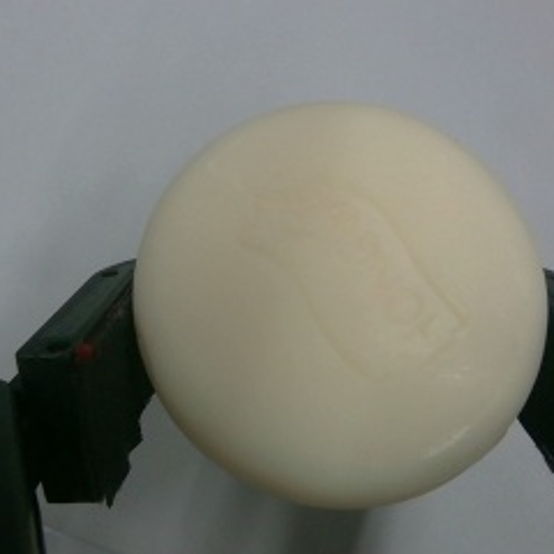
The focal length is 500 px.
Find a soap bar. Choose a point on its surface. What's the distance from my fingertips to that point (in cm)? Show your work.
Where the fingertips would meet: at (322, 310), depth ≈ 11.4 cm
Soap bar: at (342, 298), depth ≈ 6.9 cm
Forward = object depth − fingertip depth = 6.9 − 11.4 = -4.5 cm
Right of the fingertips ≈ -0.1 cm
Down from the fingertips ≈ -0.5 cm
Total distance = √(forward² + right² + down²) = √((-4.5)² + (-0.1)² + (-0.5)²) = 4.5 cm
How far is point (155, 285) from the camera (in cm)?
7.3
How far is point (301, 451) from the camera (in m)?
0.064
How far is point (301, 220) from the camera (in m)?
0.071
